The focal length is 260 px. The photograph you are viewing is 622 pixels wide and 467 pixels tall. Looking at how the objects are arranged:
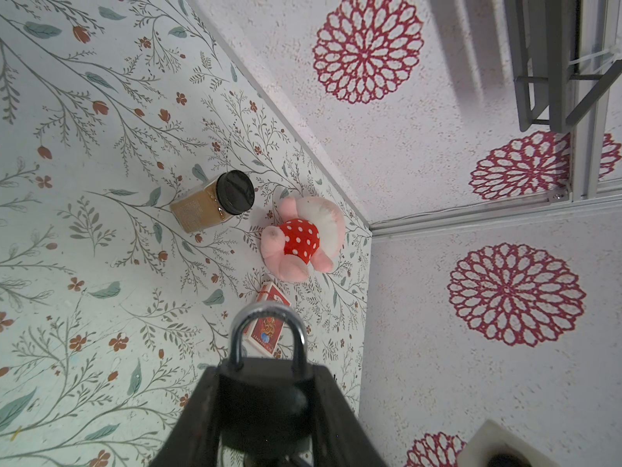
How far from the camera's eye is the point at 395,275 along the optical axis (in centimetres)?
77.6

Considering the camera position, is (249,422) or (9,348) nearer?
(249,422)

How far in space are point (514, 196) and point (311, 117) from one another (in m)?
0.49

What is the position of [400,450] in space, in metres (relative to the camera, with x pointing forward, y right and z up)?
(0.589, 0.179, -0.424)

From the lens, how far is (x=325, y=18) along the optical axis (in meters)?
0.42

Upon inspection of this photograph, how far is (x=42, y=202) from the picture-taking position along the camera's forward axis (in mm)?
198

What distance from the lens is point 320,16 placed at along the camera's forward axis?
41.8cm

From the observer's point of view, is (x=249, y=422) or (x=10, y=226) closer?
(x=249, y=422)

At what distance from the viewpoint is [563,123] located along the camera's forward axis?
37.0 cm

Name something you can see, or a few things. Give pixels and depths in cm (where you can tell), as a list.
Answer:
- black-lidded jar (214, 205): 25.8 cm
- pink plush toy (299, 238): 41.0 cm
- red card box (268, 324)
- black padlock (261, 401): 8.1 cm

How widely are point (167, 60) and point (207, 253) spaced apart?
25.0cm

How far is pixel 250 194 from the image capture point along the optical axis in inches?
10.70

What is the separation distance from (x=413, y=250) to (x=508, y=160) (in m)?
0.28

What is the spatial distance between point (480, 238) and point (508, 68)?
365mm

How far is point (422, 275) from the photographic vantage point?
73.7 centimetres

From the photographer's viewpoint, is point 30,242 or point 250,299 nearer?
point 30,242

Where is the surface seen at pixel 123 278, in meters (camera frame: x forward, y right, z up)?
(0.246, -0.199, -0.044)

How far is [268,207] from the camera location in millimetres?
449
